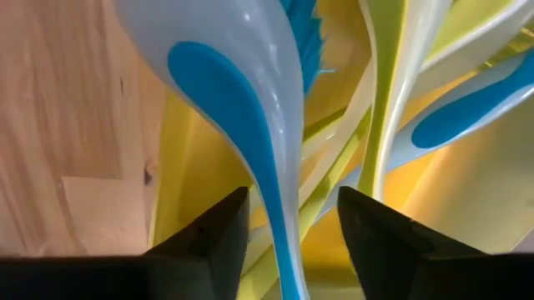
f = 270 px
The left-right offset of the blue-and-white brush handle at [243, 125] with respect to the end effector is 19 millimetres to the left.
